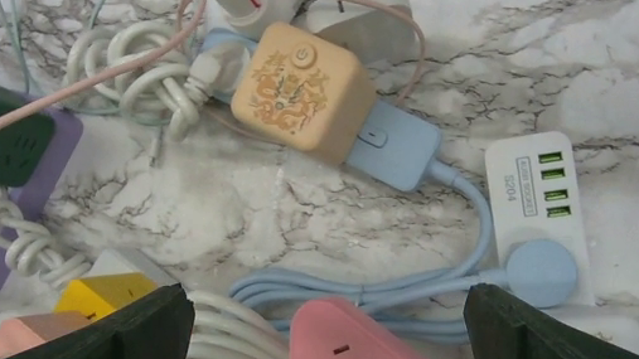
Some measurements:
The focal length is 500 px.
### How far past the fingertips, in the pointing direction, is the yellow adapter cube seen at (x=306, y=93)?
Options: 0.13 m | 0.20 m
0.13 m

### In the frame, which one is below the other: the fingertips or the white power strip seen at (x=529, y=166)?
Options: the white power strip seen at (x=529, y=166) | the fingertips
the fingertips

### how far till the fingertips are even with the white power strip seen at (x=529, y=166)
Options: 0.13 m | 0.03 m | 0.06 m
0.13 m

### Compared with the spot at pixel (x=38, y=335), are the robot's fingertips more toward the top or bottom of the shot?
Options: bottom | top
top

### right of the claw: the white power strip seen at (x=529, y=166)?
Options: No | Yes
Yes

